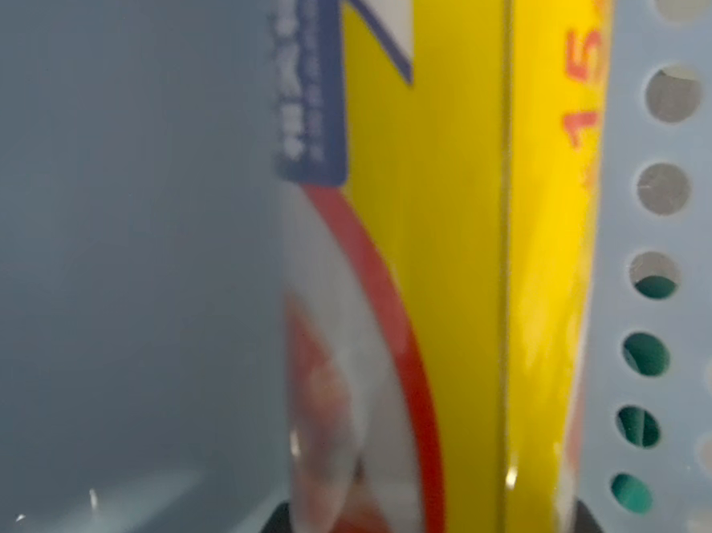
Depth to the spot at pixel <53, 109>, please. Answer in a sentence.
=> The camera is separated from the spot at pixel <53, 109> by 0.068 meters.
i need the depth for the spot at pixel <426, 436>
Answer in a sentence.
=> The depth of the spot at pixel <426, 436> is 0.058 meters.
Give the depth of the spot at pixel <94, 134> relative to the camera. Answer in a sentence.
=> The spot at pixel <94, 134> has a depth from the camera of 0.072 meters.
i need the depth for the spot at pixel <100, 74>
Answer in a sentence.
=> The range from the camera to the spot at pixel <100, 74> is 0.070 meters.
Compute the norm of the vector from the spot at pixel <426, 436> to the spot at pixel <82, 53>. Answer in a sentence.
=> A straight line from the spot at pixel <426, 436> to the spot at pixel <82, 53> would be 0.059 meters long.
Need depth of the spot at pixel <82, 53> from the camera. Answer in a sentence.
=> The scene depth at the spot at pixel <82, 53> is 0.068 meters.
